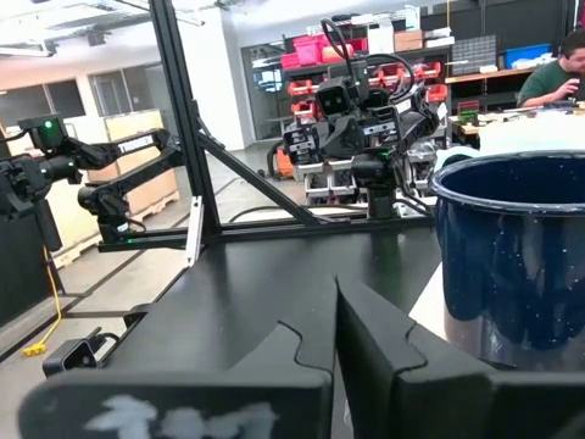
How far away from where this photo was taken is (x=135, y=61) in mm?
4431

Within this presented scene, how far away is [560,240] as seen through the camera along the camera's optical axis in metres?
0.141

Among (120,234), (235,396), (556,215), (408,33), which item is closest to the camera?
(235,396)

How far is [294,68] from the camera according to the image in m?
2.088

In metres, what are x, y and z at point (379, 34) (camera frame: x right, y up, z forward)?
(0.447, 0.948, 2.008)

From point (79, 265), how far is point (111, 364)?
10.376ft

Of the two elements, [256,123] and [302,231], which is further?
[256,123]

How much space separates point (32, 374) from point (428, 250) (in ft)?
7.205

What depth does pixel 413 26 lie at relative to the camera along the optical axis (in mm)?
2042

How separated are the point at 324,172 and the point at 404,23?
3.090 ft

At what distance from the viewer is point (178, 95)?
718 mm

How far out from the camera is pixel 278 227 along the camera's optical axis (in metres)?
0.809

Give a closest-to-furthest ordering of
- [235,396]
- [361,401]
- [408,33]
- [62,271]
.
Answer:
[235,396], [361,401], [408,33], [62,271]

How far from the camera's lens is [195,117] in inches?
29.13

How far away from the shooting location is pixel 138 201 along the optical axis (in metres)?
3.414

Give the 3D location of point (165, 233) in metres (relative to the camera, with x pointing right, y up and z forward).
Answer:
(-0.281, -0.031, 0.868)

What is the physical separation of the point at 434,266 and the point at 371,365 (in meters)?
0.557

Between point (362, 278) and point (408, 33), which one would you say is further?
point (408, 33)

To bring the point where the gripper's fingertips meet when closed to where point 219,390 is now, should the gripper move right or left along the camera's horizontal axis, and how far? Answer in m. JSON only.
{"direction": "left", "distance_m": 0.018}

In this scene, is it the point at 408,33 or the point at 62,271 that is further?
the point at 62,271

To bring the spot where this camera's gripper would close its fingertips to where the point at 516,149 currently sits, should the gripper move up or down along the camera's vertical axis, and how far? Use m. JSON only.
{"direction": "up", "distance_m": 0.064}

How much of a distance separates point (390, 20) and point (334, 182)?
910 mm

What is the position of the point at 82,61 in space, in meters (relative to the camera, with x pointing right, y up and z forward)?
(-2.366, 1.773, 4.398)

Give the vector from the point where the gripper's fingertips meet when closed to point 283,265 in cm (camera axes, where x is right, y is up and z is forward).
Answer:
(-2.7, -6.0, 56.6)

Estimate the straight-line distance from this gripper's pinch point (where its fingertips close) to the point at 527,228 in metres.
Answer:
0.086

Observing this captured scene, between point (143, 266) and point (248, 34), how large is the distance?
3.116 meters

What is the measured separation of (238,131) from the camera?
16.024 ft
